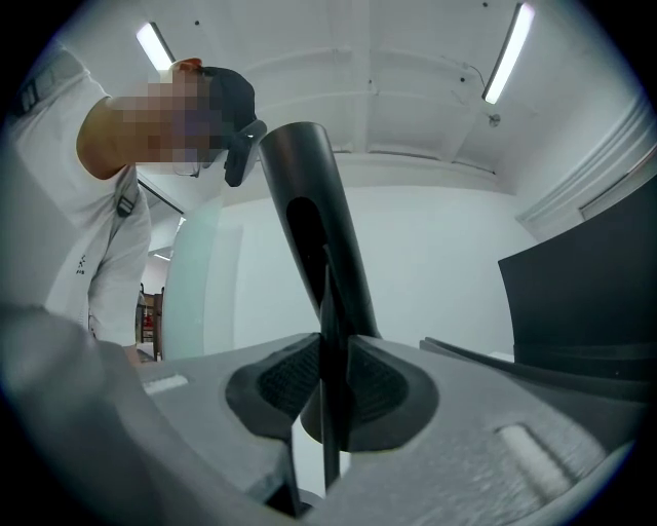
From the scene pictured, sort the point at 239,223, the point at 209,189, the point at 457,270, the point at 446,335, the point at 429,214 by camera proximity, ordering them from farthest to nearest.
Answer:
the point at 209,189, the point at 239,223, the point at 429,214, the point at 457,270, the point at 446,335

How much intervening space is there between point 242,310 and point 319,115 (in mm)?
2738

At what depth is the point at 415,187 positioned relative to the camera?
1.736m

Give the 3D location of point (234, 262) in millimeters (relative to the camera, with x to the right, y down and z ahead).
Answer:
(-1103, 23, 1633)

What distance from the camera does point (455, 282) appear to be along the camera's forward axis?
1.329 metres

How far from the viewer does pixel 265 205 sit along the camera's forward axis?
1845mm

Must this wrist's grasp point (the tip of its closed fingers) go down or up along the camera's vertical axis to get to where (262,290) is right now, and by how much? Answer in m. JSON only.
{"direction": "down", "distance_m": 0.252}

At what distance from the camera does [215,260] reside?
1.674 meters

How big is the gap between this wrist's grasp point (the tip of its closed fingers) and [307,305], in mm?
1372

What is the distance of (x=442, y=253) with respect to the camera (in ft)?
4.700

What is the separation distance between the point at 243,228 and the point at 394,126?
2.613 metres

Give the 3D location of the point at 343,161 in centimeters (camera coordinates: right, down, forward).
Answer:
(20.8, -153.1, 217.0)

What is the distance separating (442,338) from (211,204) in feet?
9.181

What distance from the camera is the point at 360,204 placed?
1.707 metres

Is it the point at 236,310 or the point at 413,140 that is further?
the point at 413,140

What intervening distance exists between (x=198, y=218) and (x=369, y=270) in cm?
199.3

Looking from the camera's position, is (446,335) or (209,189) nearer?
(446,335)

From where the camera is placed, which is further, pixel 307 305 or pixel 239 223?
pixel 239 223

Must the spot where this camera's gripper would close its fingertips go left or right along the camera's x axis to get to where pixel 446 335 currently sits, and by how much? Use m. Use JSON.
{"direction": "right", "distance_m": 1.106}

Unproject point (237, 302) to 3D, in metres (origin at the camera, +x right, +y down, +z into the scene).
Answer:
(-0.983, 0.449, 1.485)

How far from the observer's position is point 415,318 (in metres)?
1.272

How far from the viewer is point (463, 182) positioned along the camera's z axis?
189.3 cm

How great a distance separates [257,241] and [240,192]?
3.618 ft

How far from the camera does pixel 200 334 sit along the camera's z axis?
114.1 centimetres

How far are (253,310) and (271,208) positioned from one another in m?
1.228

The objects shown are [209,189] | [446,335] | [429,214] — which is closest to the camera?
[446,335]

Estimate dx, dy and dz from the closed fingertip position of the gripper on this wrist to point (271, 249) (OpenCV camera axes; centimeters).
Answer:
(-63.1, -17.7, 152.7)
